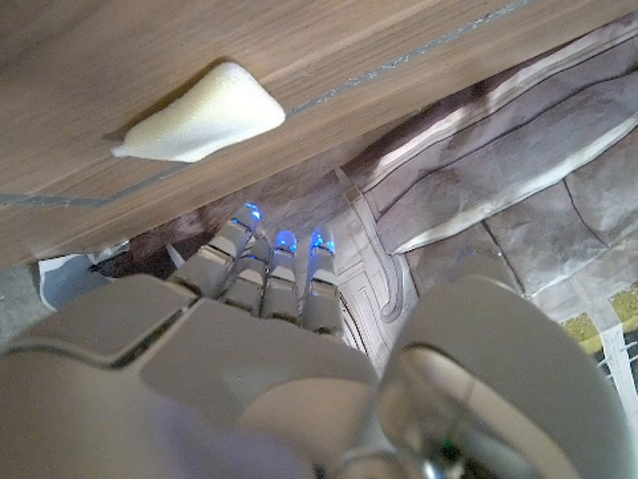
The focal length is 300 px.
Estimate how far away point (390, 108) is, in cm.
43.9
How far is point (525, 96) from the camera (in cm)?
53.6
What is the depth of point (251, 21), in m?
0.15
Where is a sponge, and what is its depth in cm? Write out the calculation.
Location: (227, 111)
Opposite edges: (113, 153), (263, 89)
Size in pixels = sqrt((263 - 113)^2 + (153 - 89)^2) = 163 px
Physical size: about 10.9 cm
Depth = focal length * physical size / size in pixels = 300 * 10.9 / 163 = 20.1 cm
